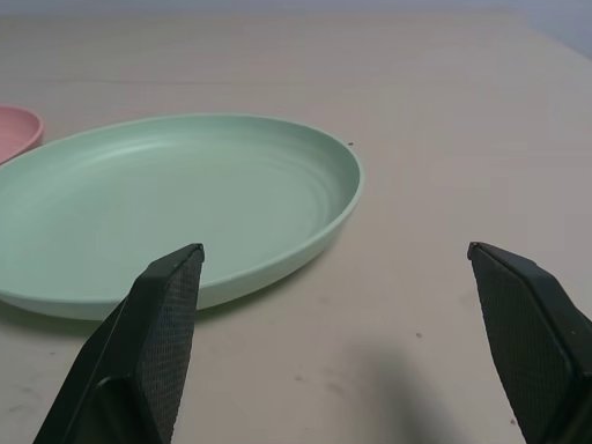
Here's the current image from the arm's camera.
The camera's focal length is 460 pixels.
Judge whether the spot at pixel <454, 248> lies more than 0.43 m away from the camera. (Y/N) N.
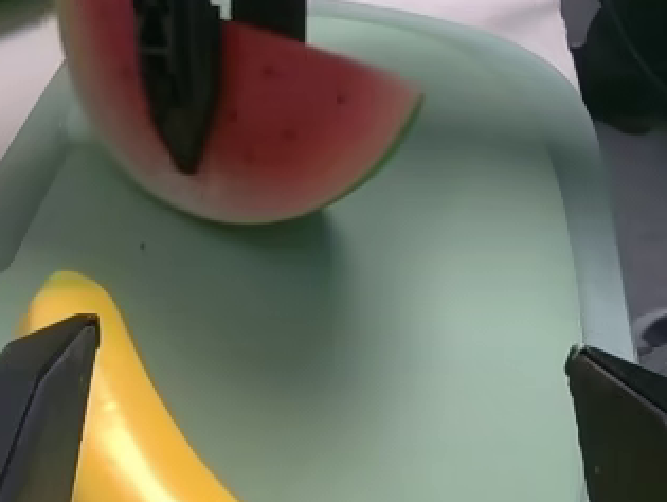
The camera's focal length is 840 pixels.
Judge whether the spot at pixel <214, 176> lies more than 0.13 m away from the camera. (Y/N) Y.
